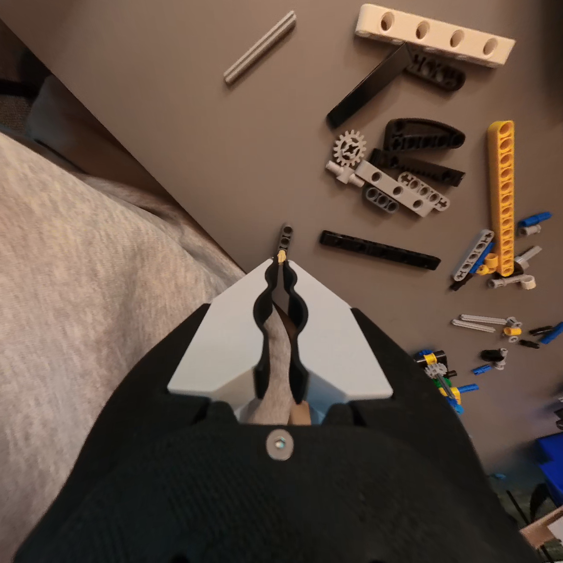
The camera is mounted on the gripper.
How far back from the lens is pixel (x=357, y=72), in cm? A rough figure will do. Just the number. 12
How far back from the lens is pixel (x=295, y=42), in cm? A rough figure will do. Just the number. 11
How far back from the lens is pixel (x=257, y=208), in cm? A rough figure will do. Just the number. 15
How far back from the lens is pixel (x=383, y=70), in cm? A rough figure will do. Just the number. 10
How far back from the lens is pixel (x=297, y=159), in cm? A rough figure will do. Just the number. 14
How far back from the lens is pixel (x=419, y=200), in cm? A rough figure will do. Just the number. 15
